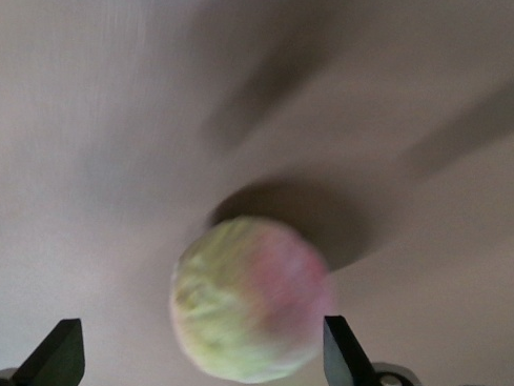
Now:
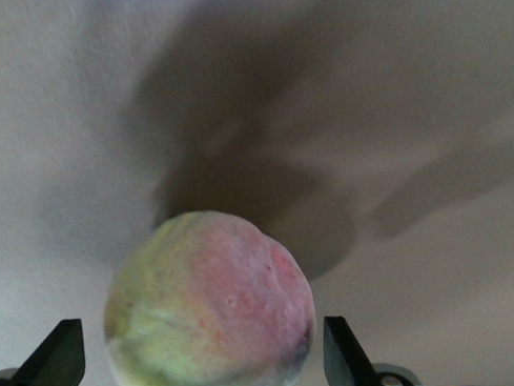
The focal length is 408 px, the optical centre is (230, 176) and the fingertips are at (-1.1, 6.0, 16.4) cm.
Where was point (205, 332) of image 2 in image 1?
[256, 314]
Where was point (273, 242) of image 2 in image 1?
[310, 247]
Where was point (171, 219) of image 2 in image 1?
[231, 219]
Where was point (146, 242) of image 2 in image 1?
[212, 236]
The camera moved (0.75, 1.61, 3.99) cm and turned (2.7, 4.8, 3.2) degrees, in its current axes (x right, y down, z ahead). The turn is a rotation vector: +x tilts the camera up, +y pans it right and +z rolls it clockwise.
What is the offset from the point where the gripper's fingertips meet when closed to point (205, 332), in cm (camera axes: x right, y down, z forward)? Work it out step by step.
In image 1: (256, 314)
Lens distortion: small
Corrected for the turn = (256, 314) rotated by (-2.7, -4.8, -3.2) degrees = (230, 335)
Disparity in x = 230 - 205 = 25 px
Pixels from centre = 230 - 230 = 0 px
Depth = (focal length * move right - pixels from centre * move ahead) / disparity = (408 * 0.75 - 0 * 3.99) / 25 = (306 - 0) / 25 = 306 / 25 = 12.2 cm
Right of the camera = (x - centre x) * depth / focal length = (205 - 230) * 12.2 / 408 = -0.7 cm
Down from the camera = (y - centre y) * depth / focal length = (332 - 176) * 12.2 / 408 = 4.7 cm
Offset = (right, down, depth) - fingertips = (-0.7, 4.7, 12.2) - (-1.1, 6.0, 16.4) = (0.4, -1.3, -4.2) cm
Is that point where the fingertips would close? maybe
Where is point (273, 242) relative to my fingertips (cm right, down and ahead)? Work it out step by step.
In image 1: (310, 247)
Lens distortion: small
Corrected for the turn = (310, 247) rotated by (-2.7, -4.8, -3.2) degrees = (280, 262)
Disparity in y = 262 - 242 = 20 px
Pixels from centre = 262 - 176 = 86 px
Depth = (focal length * move down - pixels from centre * move ahead) / disparity = (408 * 1.61 - 86 * 3.99) / 20 = (656.88 - 343.14) / 20 = 313.74 / 20 = 15.7 cm
Right of the camera = (x - centre x) * depth / focal length = (273 - 230) * 15.7 / 408 = 1.7 cm
Down from the camera = (y - centre y) * depth / focal length = (242 - 176) * 15.7 / 408 = 2.5 cm
Offset = (right, down, depth) - fingertips = (1.7, 2.5, 15.7) - (-1.1, 6.0, 16.4) = (2.8, -3.5, -0.7) cm
Is that point where the fingertips would close? no
